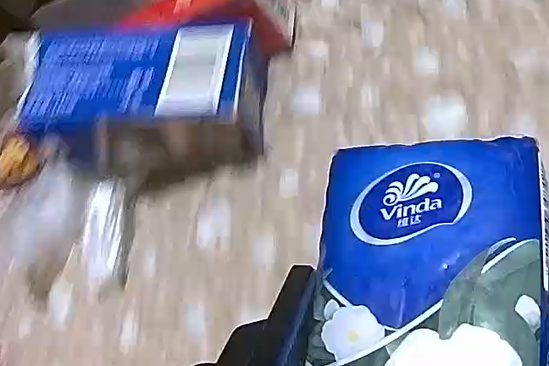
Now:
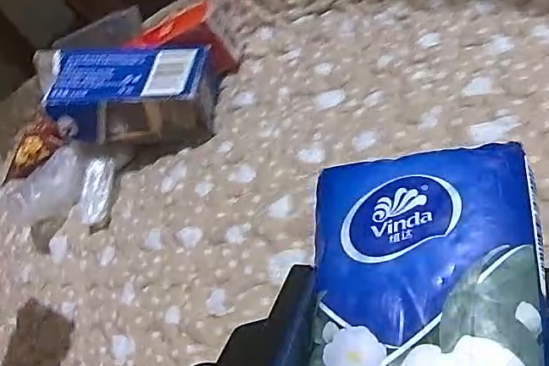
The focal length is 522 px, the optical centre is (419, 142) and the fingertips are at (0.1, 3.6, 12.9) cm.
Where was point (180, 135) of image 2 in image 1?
[216, 159]
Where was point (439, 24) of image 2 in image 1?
out of view
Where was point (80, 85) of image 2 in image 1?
[66, 91]
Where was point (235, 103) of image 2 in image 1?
[294, 106]
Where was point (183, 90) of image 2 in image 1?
[219, 102]
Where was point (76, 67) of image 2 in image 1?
[59, 62]
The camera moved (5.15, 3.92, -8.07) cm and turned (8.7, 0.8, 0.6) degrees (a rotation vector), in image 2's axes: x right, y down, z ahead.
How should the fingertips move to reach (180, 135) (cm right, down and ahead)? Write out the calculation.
Match in image 1: (216, 159)
Lens distortion: large, but it has little effect on this depth
Corrected for the turn = (216, 159) rotated by (-8.7, -0.8, -0.6) degrees = (205, 242)
Parallax in y = 242 - 135 = 107 px
Pixels from centre = 242 - 142 = 100 px
Depth = (focal length · move down - pixels from centre · move ahead) / parallax = (522 · 3.92 - 100 · (-8.07)) / 107 = (2046.24 - (-807)) / 107 = 2853.24 / 107 = 26.7 cm
Right of the camera ≈ -13.2 cm
Down from the camera ≈ -0.3 cm
From the fingertips = (right, down, depth) - fingertips = (-13.2, -0.3, 26.7) - (0.1, 3.6, 12.9) = (-13.3, -3.9, 13.8) cm
Between the fingers? no
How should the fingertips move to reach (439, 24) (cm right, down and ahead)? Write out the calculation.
Match in image 1: out of view, so can't triangulate
Depth ≈ 26.8 cm
Right of the camera = (x - centre x) · depth / focal length = (439 - 419) · 26.8 / 522 = 1.0 cm
Down from the camera = (y - centre y) · depth / focal length = (24 - 142) · 26.8 / 522 = -6.1 cm
From the fingertips = (right, down, depth) - fingertips = (1.0, -6.1, 26.8) - (0.1, 3.6, 12.9) = (0.9, -9.7, 13.9) cm
Between the fingers? no
